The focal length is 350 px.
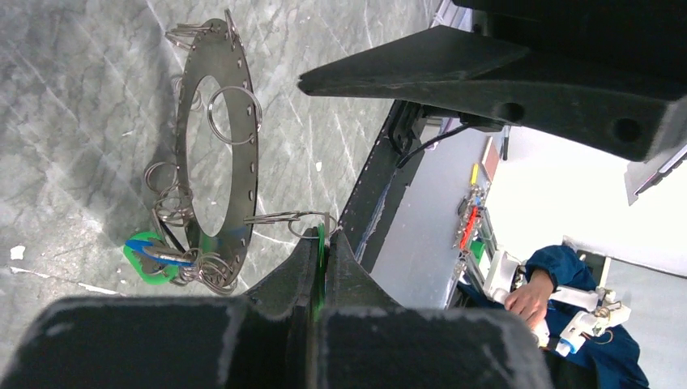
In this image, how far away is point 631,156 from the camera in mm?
104

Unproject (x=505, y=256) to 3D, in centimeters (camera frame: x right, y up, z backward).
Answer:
(50.7, -18.7, -108.6)

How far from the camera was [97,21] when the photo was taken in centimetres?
19.4

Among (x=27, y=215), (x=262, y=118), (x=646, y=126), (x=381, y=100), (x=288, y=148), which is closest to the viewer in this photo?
(x=646, y=126)

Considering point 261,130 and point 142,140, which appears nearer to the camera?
point 142,140

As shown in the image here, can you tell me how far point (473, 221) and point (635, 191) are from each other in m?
0.320

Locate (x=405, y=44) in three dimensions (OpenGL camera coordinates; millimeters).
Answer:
(26, 62, -142)

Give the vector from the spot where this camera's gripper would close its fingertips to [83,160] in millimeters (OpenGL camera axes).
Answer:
(-145, 39, -52)

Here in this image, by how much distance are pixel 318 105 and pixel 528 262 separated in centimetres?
92.0

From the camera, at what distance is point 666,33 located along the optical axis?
0.309 ft

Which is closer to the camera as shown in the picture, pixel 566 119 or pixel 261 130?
pixel 566 119

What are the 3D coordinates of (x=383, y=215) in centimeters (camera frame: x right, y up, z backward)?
(5.8, -2.7, -49.4)

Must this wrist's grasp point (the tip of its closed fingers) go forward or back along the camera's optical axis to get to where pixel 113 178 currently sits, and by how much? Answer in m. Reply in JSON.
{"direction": "forward", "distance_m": 0.067}

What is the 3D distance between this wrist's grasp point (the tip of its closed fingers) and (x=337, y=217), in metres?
0.265

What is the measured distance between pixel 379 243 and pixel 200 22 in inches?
14.02

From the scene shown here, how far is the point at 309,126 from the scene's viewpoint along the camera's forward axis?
34.6cm

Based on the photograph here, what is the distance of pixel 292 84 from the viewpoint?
31.7 centimetres

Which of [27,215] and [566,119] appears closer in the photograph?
[566,119]

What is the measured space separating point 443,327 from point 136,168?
0.243 meters

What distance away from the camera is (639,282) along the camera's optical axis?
2.204 metres

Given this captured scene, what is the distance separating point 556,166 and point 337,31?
3.983 ft

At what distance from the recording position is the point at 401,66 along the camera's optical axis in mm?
129

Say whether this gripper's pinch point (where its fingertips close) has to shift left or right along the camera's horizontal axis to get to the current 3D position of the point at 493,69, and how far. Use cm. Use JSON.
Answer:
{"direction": "right", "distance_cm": 5.7}

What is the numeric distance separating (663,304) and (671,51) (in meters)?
2.805

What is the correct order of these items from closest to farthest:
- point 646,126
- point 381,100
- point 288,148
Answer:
point 646,126 < point 288,148 < point 381,100

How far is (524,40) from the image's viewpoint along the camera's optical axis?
13.0 centimetres

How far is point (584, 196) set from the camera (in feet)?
4.870
